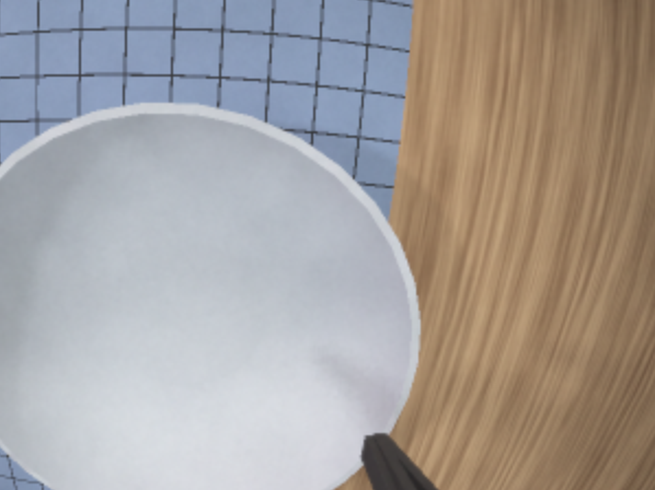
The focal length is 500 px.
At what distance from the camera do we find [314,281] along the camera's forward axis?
190 millimetres

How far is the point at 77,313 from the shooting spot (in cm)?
18.4

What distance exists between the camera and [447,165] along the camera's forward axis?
19.4 centimetres

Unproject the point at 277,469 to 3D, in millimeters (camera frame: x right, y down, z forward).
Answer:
(-18, 95, 198)

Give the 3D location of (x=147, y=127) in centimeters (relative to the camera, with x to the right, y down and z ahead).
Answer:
(-5.3, -3.6, 14.3)

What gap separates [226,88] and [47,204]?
0.076m

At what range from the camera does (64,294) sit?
180mm

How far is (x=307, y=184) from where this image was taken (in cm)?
16.2

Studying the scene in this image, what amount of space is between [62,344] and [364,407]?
4.97 inches

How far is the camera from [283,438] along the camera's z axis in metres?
0.202

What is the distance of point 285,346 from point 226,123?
0.101 metres

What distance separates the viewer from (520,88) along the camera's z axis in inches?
7.41

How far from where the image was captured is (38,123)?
163 mm

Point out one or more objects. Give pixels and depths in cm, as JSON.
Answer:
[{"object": "bowl", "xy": [180, 316], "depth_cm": 19.2}]
